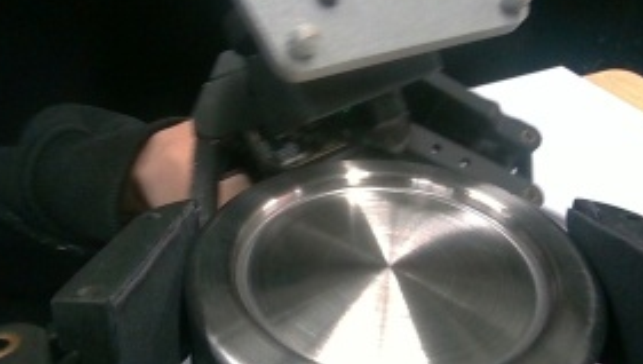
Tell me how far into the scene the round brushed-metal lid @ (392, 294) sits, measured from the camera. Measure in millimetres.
77 millimetres.
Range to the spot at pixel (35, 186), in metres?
0.237 metres.
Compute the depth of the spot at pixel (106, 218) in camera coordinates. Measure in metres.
0.227 metres.
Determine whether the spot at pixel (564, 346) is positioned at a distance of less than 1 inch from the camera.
No.
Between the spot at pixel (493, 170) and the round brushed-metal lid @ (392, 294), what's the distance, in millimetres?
94 millimetres.
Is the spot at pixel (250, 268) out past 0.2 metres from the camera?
No.
